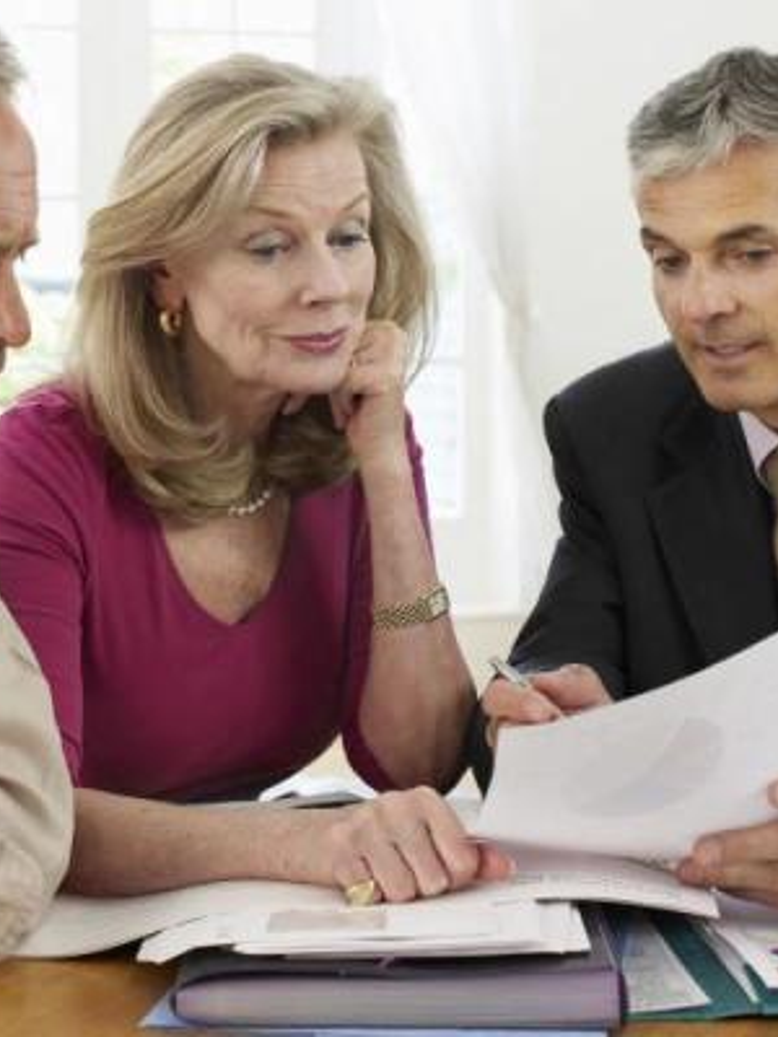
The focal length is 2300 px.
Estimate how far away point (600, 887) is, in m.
1.379
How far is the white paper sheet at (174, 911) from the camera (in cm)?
142.2
